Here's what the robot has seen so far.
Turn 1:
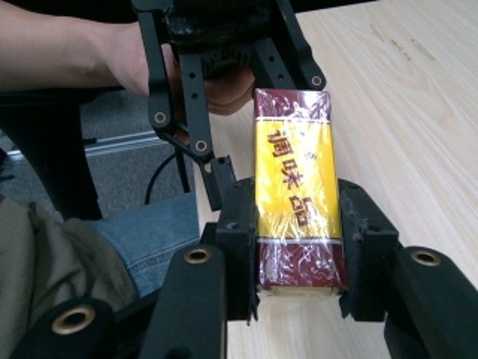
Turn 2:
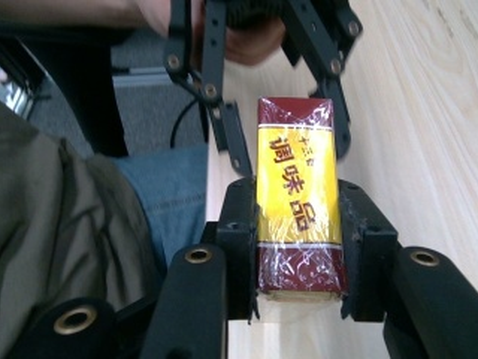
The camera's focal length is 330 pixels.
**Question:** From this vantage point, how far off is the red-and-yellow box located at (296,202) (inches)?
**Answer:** 4

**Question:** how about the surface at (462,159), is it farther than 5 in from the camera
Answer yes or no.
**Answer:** yes

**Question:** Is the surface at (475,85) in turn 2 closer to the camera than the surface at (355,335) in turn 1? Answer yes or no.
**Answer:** no

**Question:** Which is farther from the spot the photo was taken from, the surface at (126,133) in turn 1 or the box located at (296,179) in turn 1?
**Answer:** surface at (126,133) in turn 1

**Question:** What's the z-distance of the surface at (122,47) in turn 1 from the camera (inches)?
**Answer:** 10

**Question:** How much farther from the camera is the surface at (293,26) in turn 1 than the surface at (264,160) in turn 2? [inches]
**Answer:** 3

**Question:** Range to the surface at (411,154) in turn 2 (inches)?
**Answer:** 11

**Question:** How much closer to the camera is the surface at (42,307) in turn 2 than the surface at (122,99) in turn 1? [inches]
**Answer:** 48

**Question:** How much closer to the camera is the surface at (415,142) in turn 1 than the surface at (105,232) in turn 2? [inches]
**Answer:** 2

